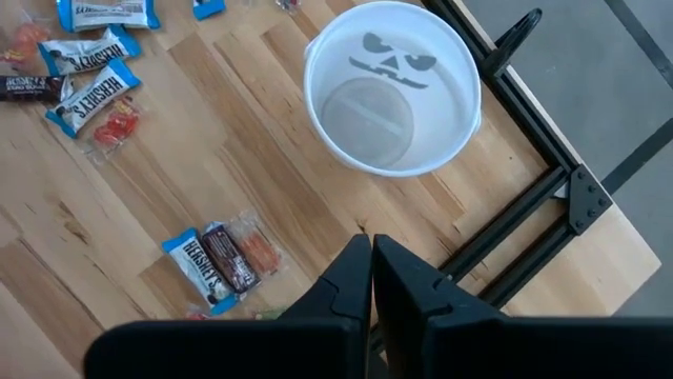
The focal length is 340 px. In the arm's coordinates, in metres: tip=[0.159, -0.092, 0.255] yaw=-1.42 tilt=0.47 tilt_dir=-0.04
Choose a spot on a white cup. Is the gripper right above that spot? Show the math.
White cup: pixel (391, 86)
Where the gripper would land: (329, 231)
Error right in the image ≈ 0.069 m
Error up in the image ≈ 0.164 m
Image right, in the arm's axes = (cos(yaw), sin(yaw)) = (cos(-1.42), sin(-1.42)) = (0.150, -0.989)
Image up, in the arm's axes = (-sin(yaw), cos(yaw)) = (0.989, 0.150)
Move = error right × image right + error up × image up = 0.069 × (0.150, -0.989) + 0.164 × (0.989, 0.150) = (0.173, -0.044) m
Goal = tip + move = (0.159, -0.092) + (0.173, -0.044) = (0.332, -0.136) m
Length of the move = √(0.173² + (-0.044)²) = 0.179 m
Lined up (within 0.02 m)? 0.179 ≥ 0.02, so no
